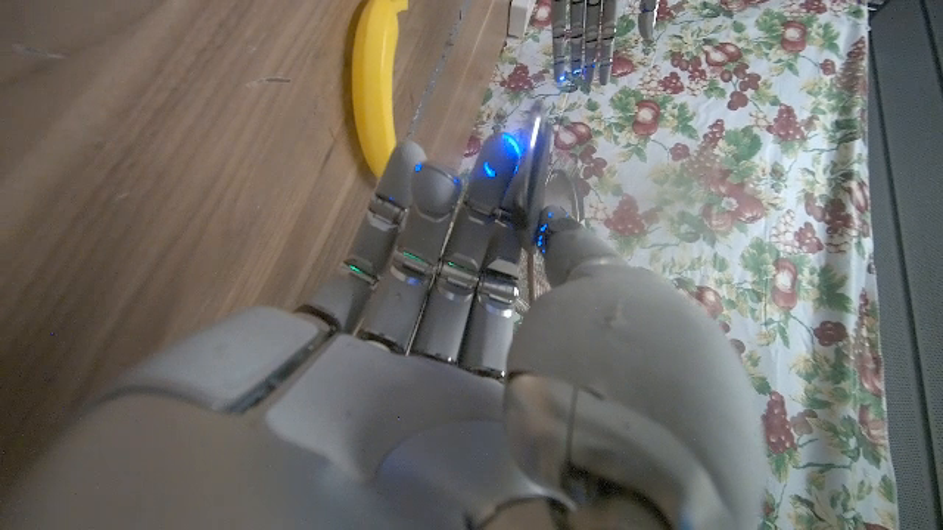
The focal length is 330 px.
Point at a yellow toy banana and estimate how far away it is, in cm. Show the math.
Position in the image: (373, 86)
Edge pixels: (349, 85), (393, 89)
Size in pixels = sqrt((393 - 349)^2 + (89 - 85)^2) = 44 px
Physical size: about 3.7 cm
Depth = focal length * physical size / size in pixels = 330 * 3.7 / 44 = 27.8 cm
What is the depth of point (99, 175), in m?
0.142
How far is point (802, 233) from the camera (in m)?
0.653
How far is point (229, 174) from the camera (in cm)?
20.0
